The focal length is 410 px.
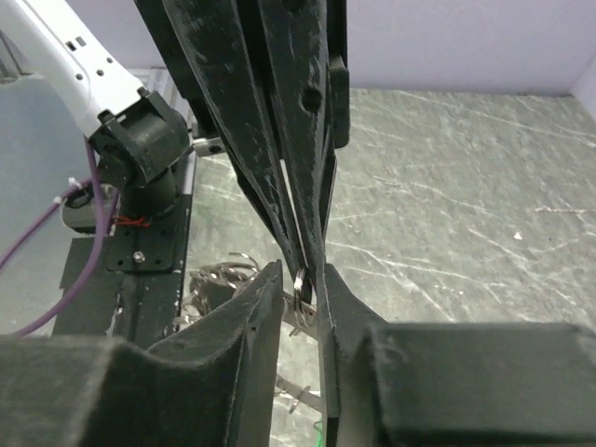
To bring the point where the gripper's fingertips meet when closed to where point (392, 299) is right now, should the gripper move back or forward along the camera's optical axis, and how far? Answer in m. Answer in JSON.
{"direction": "forward", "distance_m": 0.314}

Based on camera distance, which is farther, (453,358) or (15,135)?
(15,135)

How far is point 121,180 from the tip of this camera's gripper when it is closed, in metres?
0.32

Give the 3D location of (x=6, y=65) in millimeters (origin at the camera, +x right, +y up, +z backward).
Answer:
(-444, 240, -629)

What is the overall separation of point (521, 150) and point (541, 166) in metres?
0.04

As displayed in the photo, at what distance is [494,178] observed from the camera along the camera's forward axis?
1.964 feet

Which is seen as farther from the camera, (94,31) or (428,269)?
(94,31)

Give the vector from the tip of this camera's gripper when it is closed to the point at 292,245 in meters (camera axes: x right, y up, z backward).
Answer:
(-0.003, 0.010, -0.007)

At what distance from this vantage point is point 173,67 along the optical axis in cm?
15.5

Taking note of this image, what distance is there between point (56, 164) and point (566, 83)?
908mm

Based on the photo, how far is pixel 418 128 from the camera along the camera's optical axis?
65.4 centimetres

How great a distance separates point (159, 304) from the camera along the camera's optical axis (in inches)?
17.23

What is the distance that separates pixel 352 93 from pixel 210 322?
667 millimetres

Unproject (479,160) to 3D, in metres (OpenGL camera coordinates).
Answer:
(0.286, 0.099, -0.622)

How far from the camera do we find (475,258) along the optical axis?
507mm

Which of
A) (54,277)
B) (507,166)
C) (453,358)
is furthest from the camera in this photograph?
(507,166)

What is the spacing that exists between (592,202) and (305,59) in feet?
2.08

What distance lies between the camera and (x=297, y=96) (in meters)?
0.14

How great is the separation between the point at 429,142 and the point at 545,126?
0.782 ft

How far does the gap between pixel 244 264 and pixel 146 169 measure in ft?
0.48

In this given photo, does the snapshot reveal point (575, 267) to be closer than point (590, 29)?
Yes

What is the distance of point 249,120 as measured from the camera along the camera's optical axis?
0.15 m

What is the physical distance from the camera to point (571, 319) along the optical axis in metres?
0.46

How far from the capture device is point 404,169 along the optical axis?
596 mm

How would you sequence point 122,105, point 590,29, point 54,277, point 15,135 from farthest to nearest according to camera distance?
1. point 590,29
2. point 15,135
3. point 54,277
4. point 122,105

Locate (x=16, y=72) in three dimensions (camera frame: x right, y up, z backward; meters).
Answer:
(-0.436, 0.235, -0.640)

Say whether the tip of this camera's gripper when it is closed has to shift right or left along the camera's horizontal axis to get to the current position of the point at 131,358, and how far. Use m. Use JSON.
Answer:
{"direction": "left", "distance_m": 0.016}
